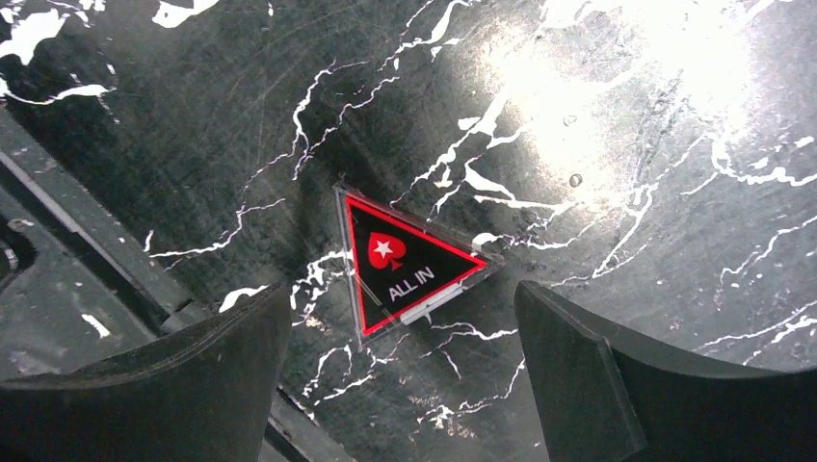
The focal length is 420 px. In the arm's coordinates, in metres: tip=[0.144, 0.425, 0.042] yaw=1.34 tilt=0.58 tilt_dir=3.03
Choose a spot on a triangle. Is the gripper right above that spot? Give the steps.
Triangle: pixel (412, 267)
Spot straight below the gripper: (406, 273)
Error right in the image ≈ 0.002 m
Error up in the image ≈ 0.003 m
Image right, in the arm's axes = (cos(yaw), sin(yaw)) = (cos(1.34), sin(1.34)) = (0.229, 0.973)
Image up, in the arm's axes = (-sin(yaw), cos(yaw)) = (-0.973, 0.229)
Move = error right * image right + error up * image up = 0.002 * (0.229, 0.973) + 0.003 * (-0.973, 0.229) = (-0.002, 0.003) m
Target = tip + move = (0.144, 0.425) + (-0.002, 0.003) = (0.142, 0.428) m
Distance to move = sqrt((-0.002)^2 + 0.003^2) = 0.004 m
Lined up (within 0.02 m)? 0.004 < 0.02, so yes
